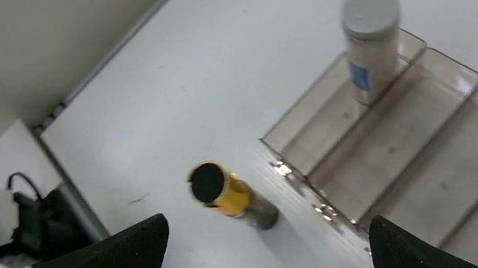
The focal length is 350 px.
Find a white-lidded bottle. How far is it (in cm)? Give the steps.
Location: (372, 10)
Edges: (347, 46), (397, 46)
Span in pixels = 397 − 347 = 50 px
Physical span ≈ 5.3 cm
Depth = focal length × physical span ÷ span in pixels = 350 × 5.3 ÷ 50 = 37.1 cm
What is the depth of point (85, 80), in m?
0.670
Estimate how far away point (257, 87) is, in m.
0.538
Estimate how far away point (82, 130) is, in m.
0.616
